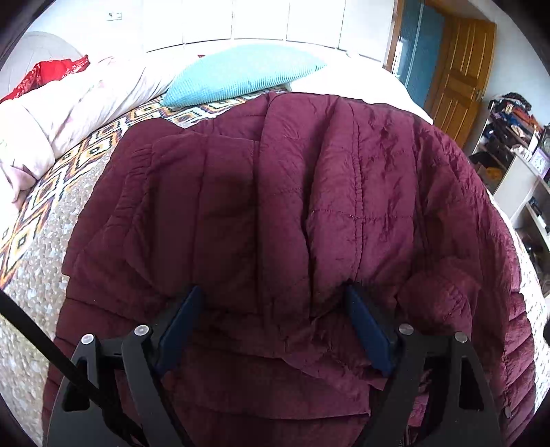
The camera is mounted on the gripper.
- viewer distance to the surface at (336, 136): 128 millimeters
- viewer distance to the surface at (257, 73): 417 millimeters
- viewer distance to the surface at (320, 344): 96 millimeters
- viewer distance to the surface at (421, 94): 1954 millimeters
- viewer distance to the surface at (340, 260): 104 millimeters
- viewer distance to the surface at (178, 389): 81 millimeters
